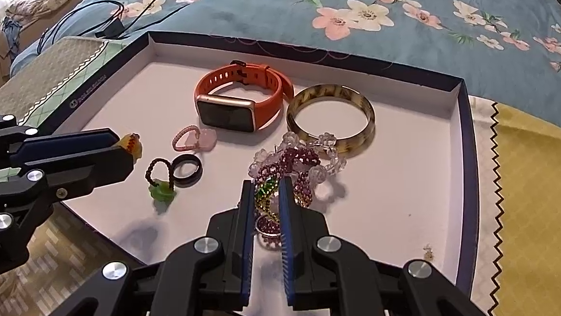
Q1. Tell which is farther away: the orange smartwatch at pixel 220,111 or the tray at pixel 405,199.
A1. the orange smartwatch

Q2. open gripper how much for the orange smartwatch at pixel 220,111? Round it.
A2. 7 centimeters

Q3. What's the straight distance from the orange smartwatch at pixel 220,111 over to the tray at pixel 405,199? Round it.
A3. 13 centimeters

